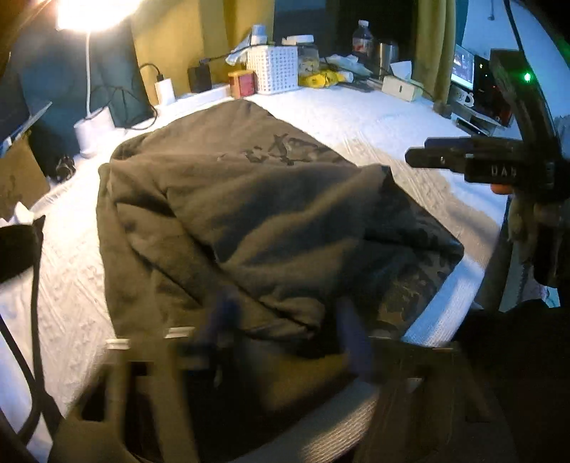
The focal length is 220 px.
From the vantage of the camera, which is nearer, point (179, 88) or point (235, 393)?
point (235, 393)

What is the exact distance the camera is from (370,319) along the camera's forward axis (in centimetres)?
10.9

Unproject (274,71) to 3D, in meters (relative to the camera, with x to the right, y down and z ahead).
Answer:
(-0.018, -0.351, 0.375)

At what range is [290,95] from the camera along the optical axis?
403mm

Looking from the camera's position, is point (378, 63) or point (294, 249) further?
point (378, 63)

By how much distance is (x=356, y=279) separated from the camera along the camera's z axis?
0.117 m

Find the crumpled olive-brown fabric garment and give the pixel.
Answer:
(249, 214)

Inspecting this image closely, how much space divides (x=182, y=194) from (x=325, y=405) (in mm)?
152

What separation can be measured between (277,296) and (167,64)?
1.679 feet

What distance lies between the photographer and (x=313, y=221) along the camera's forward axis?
12.1 centimetres

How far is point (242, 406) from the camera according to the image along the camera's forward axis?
7.7 centimetres

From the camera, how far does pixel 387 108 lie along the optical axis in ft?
1.201

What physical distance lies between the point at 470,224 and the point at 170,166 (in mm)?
287

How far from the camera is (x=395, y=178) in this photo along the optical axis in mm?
209

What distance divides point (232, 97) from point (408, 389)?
537 mm

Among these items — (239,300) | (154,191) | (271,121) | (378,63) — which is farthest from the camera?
(378,63)

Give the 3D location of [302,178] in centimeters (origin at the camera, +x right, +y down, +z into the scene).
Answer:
(1.2, -3.6, 13.6)

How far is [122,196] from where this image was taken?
14.7 cm
